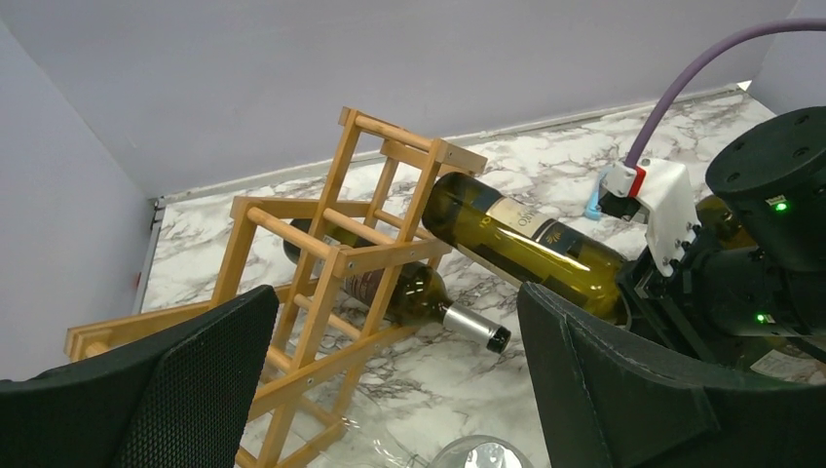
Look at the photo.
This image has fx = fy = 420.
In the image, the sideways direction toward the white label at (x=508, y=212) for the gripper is right.
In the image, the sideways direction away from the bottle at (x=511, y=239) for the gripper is left.
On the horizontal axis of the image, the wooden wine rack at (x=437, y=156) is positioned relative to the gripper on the right.
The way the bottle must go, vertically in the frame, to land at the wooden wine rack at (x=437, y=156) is up.
